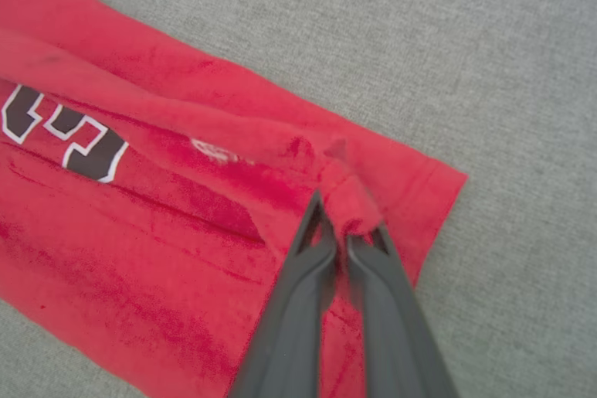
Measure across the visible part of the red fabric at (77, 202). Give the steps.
True size ≈ 14.6 cm
Edges: (24, 314), (161, 32)
Size in the image = sqrt((161 - 24)^2 + (314 - 32)^2) = 314 px
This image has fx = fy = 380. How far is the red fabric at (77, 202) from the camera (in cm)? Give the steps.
Distance from the camera = focal length * true size / size in the image = 380 * 14.6 / 314 = 17.7 cm
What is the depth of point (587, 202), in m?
0.156
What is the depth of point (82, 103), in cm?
17.7
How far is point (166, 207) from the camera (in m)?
0.168
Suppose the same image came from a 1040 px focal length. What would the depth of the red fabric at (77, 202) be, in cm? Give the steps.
Distance from the camera = focal length * true size / size in the image = 1040 * 14.6 / 314 = 48.4 cm
